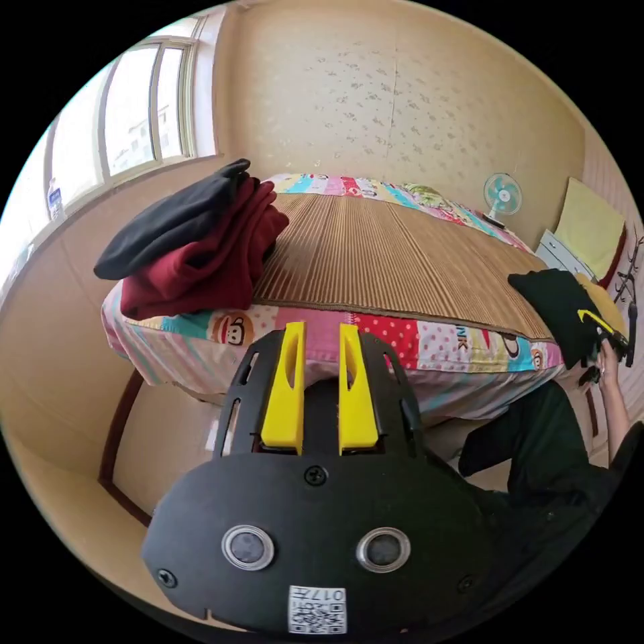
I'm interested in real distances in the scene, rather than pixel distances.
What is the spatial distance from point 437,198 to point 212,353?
7.185 ft

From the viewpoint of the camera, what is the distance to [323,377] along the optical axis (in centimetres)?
48.4

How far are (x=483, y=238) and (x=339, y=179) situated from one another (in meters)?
1.559

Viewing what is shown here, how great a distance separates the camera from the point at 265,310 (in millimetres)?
437

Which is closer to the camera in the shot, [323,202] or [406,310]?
[406,310]

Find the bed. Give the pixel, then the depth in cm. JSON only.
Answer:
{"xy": [376, 248], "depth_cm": 65.7}

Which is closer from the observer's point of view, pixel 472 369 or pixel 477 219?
pixel 472 369

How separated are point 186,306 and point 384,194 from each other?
67.36 inches

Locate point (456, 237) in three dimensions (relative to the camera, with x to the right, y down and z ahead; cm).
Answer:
(78.2, -55.1, 89.8)

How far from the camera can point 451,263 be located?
64.4cm

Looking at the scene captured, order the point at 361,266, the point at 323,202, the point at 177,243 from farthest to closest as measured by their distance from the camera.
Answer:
the point at 323,202 > the point at 361,266 > the point at 177,243

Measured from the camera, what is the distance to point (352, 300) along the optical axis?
0.462m

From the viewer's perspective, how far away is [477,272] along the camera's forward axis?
63.8 cm

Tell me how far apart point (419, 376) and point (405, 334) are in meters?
0.114

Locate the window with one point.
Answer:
[128,128]

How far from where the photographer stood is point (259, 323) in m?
0.421

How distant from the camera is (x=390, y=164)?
1.596 m

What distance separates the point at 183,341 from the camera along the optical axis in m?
0.429

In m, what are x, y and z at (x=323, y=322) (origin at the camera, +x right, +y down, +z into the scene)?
(-0.006, -0.015, 0.428)
